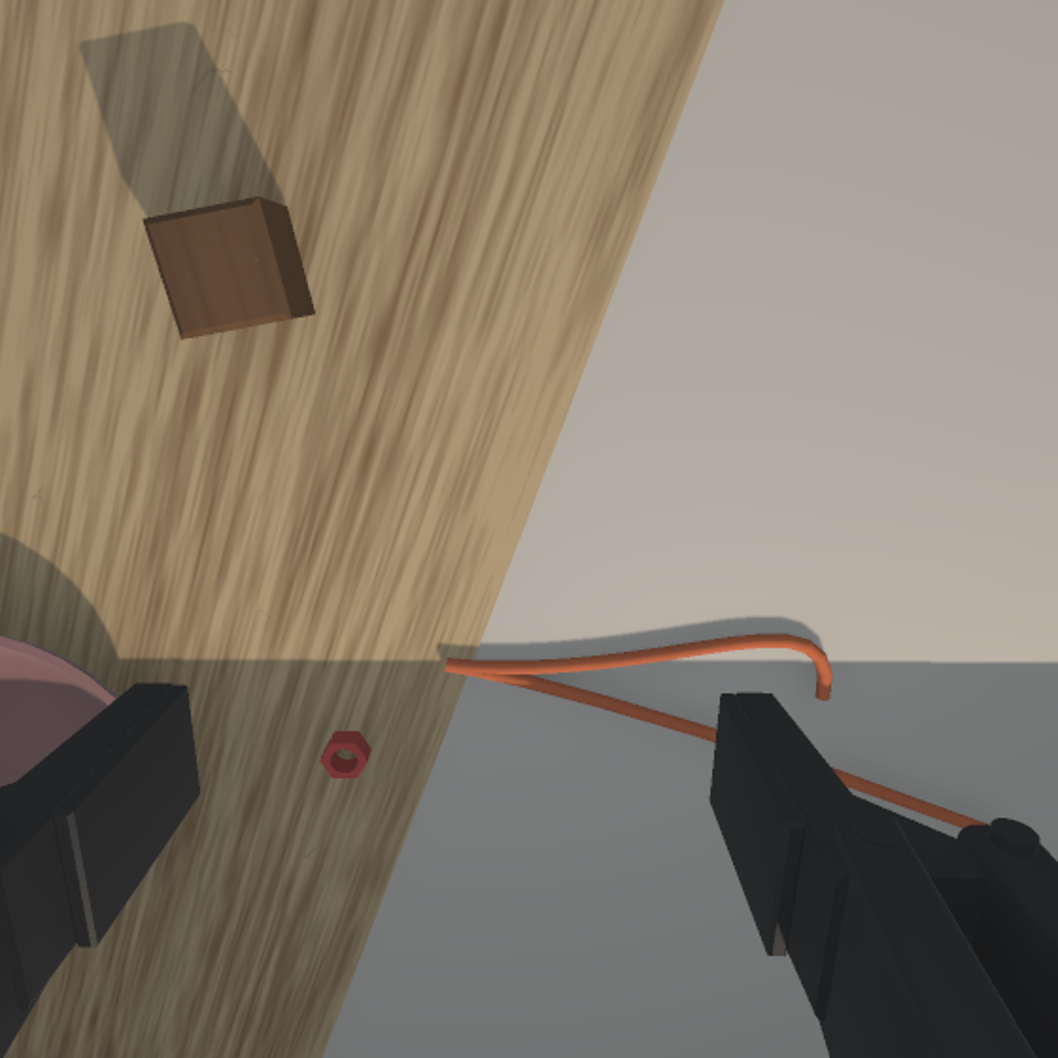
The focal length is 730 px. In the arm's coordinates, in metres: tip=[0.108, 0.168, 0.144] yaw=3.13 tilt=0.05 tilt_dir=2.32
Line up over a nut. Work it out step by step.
Nut: at (341, 764)
Where the gripper would land: (474, 536)
Error right in the picture: about -0.042 m
Error up in the picture: about -0.074 m
Picture right, in the arm's axes = (cos(yaw), sin(yaw)) = (cos(3.13), sin(3.13)) = (-1.000, 0.012)
Picture up, in the arm's axes = (-sin(yaw), cos(yaw)) = (-0.012, -1.000)
Move = error right * picture right + error up * picture up = -0.042 * (-1.000, 0.012) + (-0.074) * (-0.012, -1.000) = (0.043, 0.073) m
New position = tip + move = (0.108, 0.168) + (0.043, 0.073) = (0.151, 0.241) m
Distance to move = sqrt(0.043^2 + 0.073^2) = 0.085 m
Already lined up (within 0.02 m)? 0.085 >= 0.02, so no
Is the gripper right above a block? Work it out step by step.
Block: at (229, 267)
Where the gripper would land: (474, 536)
Error right in the picture: about -0.053 m
Error up in the picture: about 0.072 m
Picture right, in the arm's axes = (cos(yaw), sin(yaw)) = (cos(3.13), sin(3.13)) = (-1.000, 0.012)
Picture up, in the arm's axes = (-sin(yaw), cos(yaw)) = (-0.012, -1.000)
Move = error right * picture right + error up * picture up = -0.053 * (-1.000, 0.012) + 0.072 * (-0.012, -1.000) = (0.052, -0.073) m
New position = tip + move = (0.108, 0.168) + (0.052, -0.073) = (0.160, 0.095) m
Distance to move = sqrt(0.052^2 + (-0.073)^2) = 0.090 m
Lined up (within 0.02 m)? 0.090 >= 0.02, so no
